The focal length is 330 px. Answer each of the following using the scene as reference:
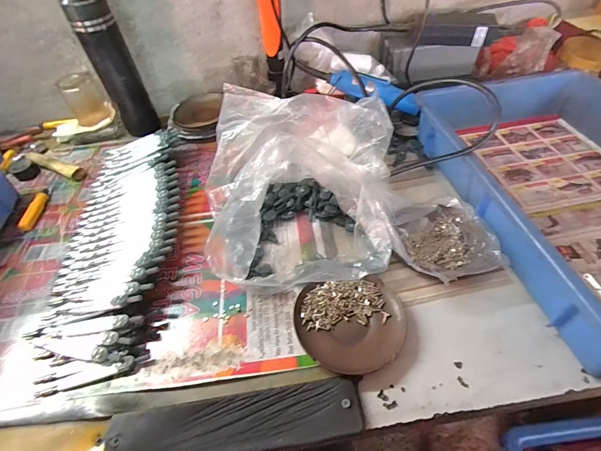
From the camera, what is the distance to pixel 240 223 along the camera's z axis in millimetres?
418

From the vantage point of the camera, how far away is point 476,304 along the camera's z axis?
0.364m

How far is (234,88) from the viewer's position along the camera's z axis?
1.616ft

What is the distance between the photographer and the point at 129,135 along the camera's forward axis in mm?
631

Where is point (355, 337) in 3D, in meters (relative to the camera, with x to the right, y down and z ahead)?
(0.057, 0.117, 0.342)

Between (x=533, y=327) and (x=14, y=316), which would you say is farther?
(x=14, y=316)

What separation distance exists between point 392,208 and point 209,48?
0.464 metres

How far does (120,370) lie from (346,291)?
0.248m

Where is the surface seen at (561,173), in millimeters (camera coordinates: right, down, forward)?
(384, -77, 480)

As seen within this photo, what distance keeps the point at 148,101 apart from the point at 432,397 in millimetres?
642

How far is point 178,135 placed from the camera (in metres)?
0.572

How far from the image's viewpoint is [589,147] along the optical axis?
51.7 centimetres

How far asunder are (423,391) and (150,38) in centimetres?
67.5

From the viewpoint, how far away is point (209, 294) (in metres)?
0.394

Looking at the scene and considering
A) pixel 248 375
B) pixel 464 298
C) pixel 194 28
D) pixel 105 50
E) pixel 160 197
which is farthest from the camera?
pixel 194 28

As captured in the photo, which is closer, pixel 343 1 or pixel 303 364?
pixel 303 364

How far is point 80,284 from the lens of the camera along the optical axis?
388 millimetres

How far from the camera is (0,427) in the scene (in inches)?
12.14

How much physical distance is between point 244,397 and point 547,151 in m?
0.563

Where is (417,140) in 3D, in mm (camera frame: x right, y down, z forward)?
(198, -145, 554)

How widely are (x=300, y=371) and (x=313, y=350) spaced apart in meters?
0.024

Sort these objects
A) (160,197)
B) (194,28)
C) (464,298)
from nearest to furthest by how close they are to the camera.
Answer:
1. (464,298)
2. (160,197)
3. (194,28)

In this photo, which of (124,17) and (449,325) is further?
(124,17)
